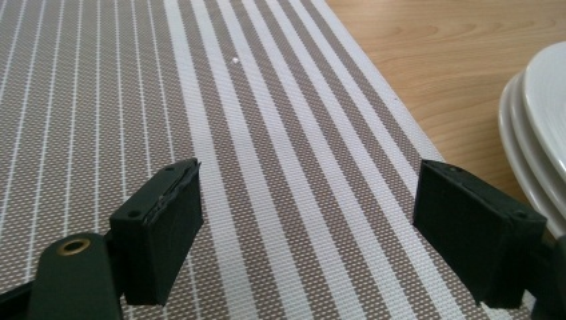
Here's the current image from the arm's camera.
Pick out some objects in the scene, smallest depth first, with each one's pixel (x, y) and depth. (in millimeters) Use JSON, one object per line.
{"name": "white plate", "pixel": [538, 199], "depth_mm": 130}
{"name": "white plate", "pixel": [533, 152], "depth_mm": 135}
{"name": "white plate", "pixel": [545, 76], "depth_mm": 163}
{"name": "striped woven placemat", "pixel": [310, 159], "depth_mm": 172}

